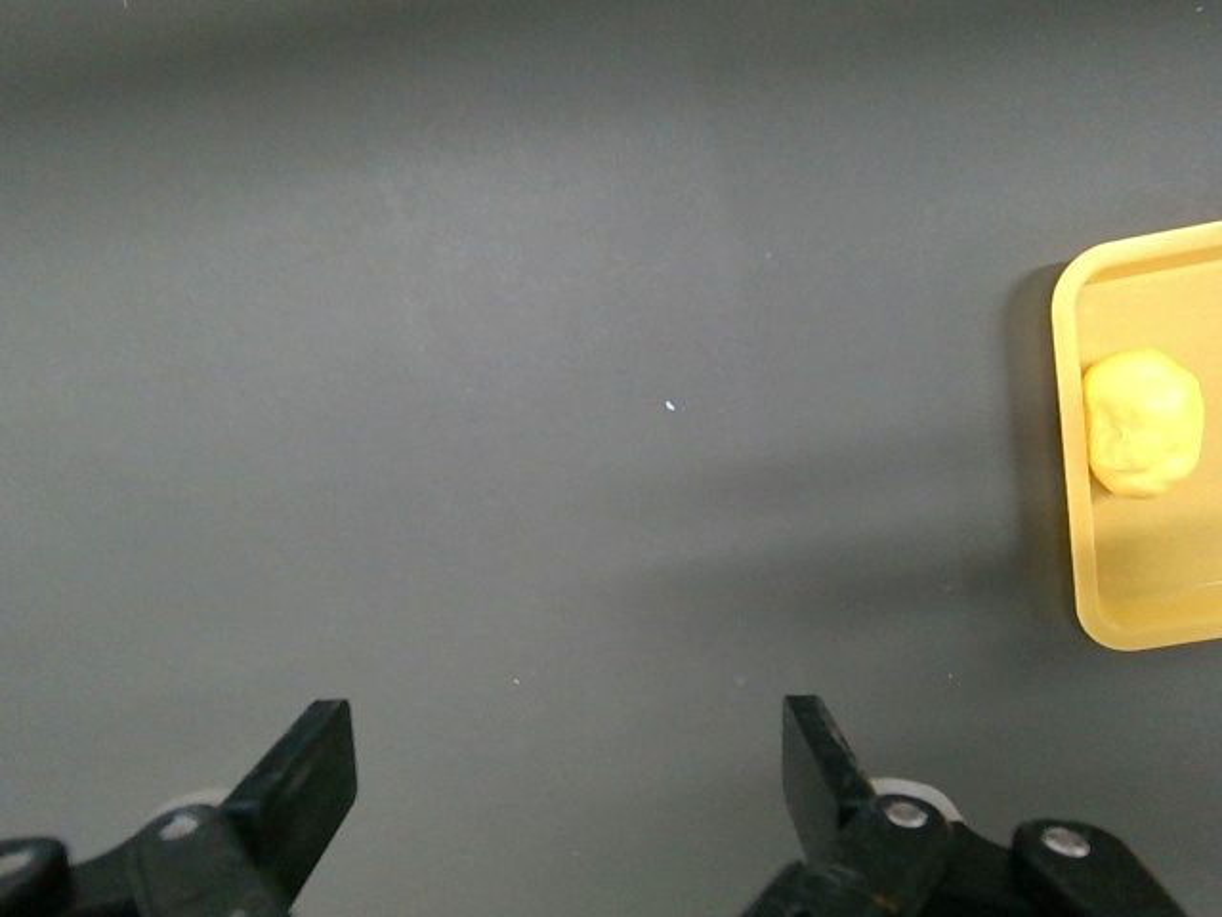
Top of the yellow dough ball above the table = 4.9 centimetres
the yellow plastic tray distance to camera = 49.4 centimetres
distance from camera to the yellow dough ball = 43.8 centimetres
